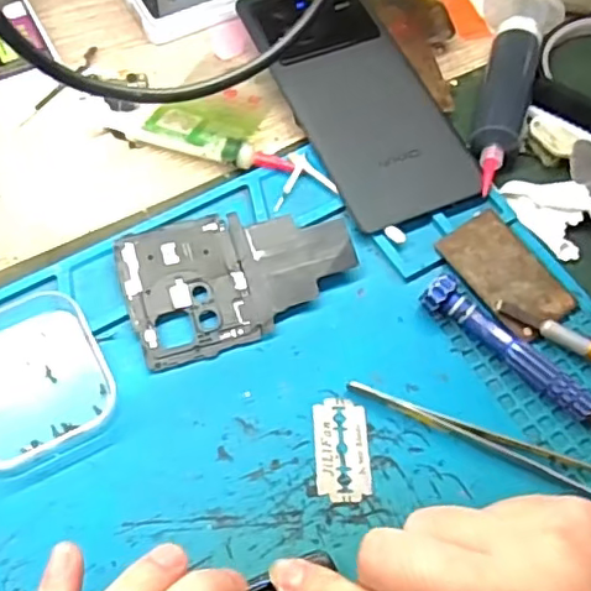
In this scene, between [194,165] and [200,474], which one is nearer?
[200,474]

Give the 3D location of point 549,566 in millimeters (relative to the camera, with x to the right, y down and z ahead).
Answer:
(73, 79, 213)

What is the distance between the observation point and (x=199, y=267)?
0.32 m

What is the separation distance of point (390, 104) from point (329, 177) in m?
0.06

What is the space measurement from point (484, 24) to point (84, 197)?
10.15 inches

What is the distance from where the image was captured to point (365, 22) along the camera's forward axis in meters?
0.39

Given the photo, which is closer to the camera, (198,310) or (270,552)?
(270,552)

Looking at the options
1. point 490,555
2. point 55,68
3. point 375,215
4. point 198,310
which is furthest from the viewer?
point 375,215

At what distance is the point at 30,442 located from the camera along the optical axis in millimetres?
279

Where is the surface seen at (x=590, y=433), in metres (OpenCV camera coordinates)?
(0.123, 0.058, 0.306)

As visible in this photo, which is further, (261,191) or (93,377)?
(261,191)

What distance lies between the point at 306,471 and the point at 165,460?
0.191ft

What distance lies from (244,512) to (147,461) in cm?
4.5

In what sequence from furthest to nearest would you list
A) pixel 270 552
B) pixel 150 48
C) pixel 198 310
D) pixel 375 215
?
pixel 150 48
pixel 375 215
pixel 198 310
pixel 270 552

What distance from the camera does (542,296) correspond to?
0.33m

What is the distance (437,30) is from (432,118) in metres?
0.07

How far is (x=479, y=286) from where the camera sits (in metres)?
0.33

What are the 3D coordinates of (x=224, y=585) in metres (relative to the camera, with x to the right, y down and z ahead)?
(-0.024, 0.095, 0.230)

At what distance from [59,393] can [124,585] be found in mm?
99

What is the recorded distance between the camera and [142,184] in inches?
13.81

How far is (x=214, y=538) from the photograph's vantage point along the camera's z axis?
10.77 inches

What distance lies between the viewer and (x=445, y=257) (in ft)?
1.10

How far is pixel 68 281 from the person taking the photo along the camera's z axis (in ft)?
1.02
